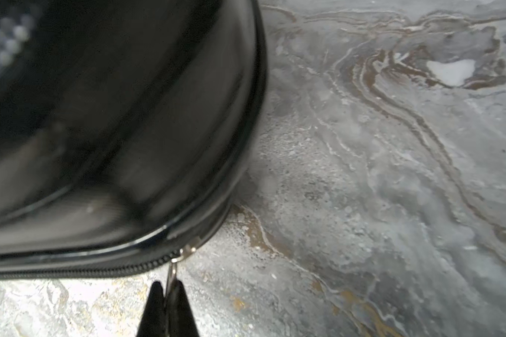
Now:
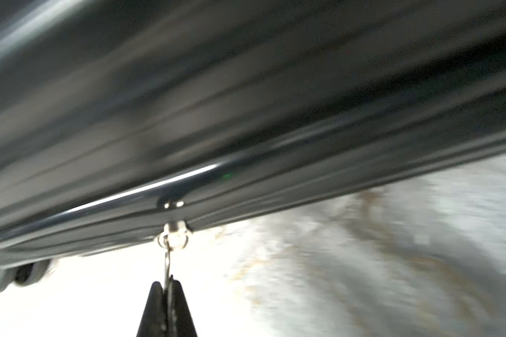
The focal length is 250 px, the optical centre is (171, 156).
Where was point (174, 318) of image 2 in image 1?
on the gripper
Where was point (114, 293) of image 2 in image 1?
[14, 292]
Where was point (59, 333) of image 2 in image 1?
out of view
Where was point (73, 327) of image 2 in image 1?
out of view
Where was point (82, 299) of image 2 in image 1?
out of view
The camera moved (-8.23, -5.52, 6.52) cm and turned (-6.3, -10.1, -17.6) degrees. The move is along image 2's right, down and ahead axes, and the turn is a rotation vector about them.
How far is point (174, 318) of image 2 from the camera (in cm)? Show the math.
In image 1: it moves with the camera, so can't triangulate
Depth by eye ≈ 7.4 cm
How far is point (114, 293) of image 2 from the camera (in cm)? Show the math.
In image 1: (14, 292)
Lens distortion: small, but non-square pixels can throw off triangulation
Depth by eye ≈ 20.4 cm
